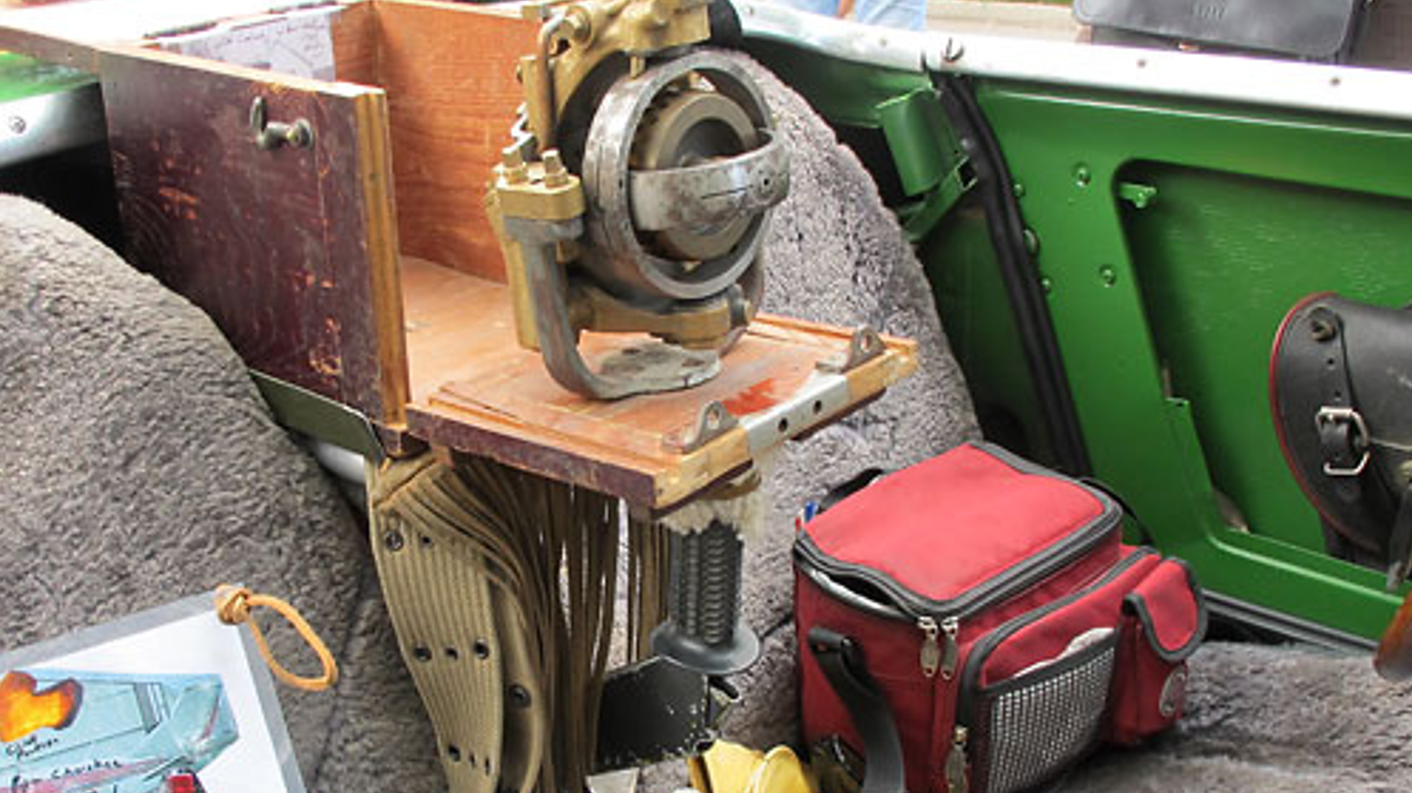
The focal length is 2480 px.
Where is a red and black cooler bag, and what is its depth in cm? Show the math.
Position in the image: (992, 623)
Opposite edges: (796, 572), (1186, 672)
Apparent size = sqrt((1186 - 796)^2 + (672 - 572)^2) = 403 px
Actual size ≈ 25.0 cm
Distance = focal length * actual size / apparent size = 2480 * 25.0 / 403 = 153.8 cm
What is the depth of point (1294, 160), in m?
1.583
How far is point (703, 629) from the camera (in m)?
1.231
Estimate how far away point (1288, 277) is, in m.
1.629
